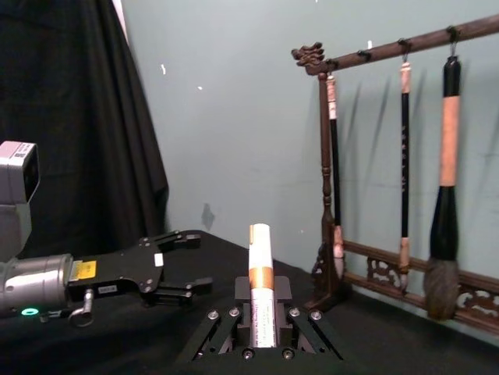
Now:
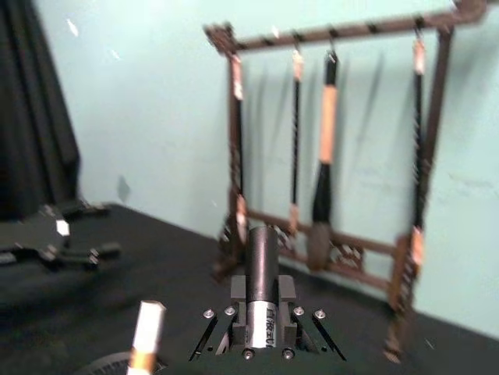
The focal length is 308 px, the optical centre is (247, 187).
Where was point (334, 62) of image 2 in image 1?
[458, 68]
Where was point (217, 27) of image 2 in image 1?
[306, 48]
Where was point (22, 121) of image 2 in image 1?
[121, 156]
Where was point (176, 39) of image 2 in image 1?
[260, 66]
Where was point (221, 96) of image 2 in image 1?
[311, 117]
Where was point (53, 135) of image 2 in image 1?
[146, 167]
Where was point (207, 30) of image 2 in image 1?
[295, 53]
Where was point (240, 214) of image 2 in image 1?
[337, 246]
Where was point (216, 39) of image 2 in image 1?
[304, 59]
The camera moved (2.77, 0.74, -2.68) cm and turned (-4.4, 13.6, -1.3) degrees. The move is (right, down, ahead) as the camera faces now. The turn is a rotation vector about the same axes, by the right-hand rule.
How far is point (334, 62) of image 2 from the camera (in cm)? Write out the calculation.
Same point in image 1: (458, 68)
Lens distortion: small
Corrected for the turn = (458, 68) rotated by (4.4, -13.6, 1.3) degrees = (371, 60)
Shift in x = 371 − 334 = 37 px
Pixels from centre = 371 − 247 = 124 px
Depth = (focal length × move right − pixels from centre × move ahead) / shift = (308 × 2.77 − 124 × (-2.68)) / 37 = (853.16 − (-332.32)) / 37 = 1185.48 / 37 = 32.0 cm
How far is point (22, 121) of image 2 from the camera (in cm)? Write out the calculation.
Same point in image 1: (121, 156)
Lens distortion: small
Corrected for the turn = (121, 156) rotated by (4.4, -13.6, 1.3) degrees = (23, 121)
Shift in x = 23 − 22 = 1 px, too small to triangulate
Depth by eye ≈ 82.2 cm
